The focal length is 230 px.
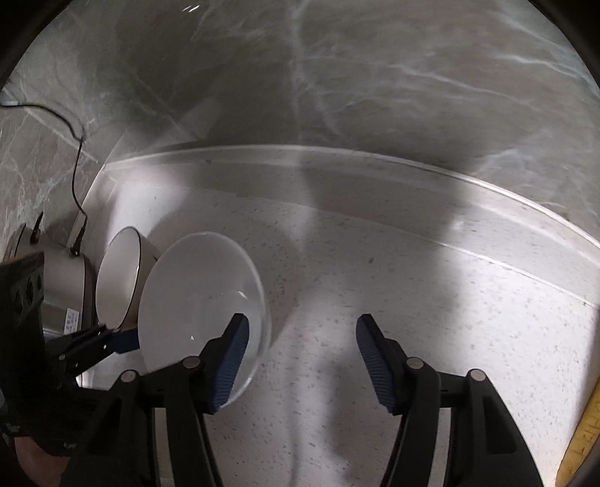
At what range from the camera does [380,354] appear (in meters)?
0.079

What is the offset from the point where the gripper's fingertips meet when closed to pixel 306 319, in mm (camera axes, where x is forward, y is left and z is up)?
(44, -4, -11)

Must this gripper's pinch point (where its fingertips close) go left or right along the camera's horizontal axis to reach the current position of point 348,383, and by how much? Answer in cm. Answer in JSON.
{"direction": "right", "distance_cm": 3.5}

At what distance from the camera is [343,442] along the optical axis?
0.435ft

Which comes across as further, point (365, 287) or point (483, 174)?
point (365, 287)

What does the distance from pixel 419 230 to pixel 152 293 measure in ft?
0.709

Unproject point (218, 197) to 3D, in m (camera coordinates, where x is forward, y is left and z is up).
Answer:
(0.247, 0.095, 0.070)

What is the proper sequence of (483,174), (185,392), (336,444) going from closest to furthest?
(185,392) < (483,174) < (336,444)

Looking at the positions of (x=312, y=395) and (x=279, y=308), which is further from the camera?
(x=279, y=308)

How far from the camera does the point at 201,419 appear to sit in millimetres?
55

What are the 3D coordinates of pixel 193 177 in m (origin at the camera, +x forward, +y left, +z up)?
(0.252, 0.133, 0.101)

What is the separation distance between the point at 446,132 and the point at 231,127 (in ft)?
0.530

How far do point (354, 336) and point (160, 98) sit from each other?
0.262 metres

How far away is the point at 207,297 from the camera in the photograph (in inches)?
6.64

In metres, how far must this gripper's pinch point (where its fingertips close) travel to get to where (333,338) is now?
0.047

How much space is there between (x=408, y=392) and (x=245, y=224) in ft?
0.657

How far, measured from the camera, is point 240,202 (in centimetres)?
23.2

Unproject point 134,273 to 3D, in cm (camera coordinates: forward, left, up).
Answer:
(24.1, 21.5, -1.9)

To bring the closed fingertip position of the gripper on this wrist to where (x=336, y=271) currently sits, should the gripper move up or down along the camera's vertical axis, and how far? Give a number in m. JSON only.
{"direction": "up", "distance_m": 0.027}

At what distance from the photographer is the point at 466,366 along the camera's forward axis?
0.400 feet

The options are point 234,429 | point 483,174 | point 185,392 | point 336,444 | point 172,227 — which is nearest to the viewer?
point 185,392

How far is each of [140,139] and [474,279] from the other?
404 millimetres

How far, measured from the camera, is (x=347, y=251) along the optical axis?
0.180 metres

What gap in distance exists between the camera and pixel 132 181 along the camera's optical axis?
0.363 metres

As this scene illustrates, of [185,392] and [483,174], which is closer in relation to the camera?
[185,392]

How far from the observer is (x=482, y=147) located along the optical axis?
8.5cm
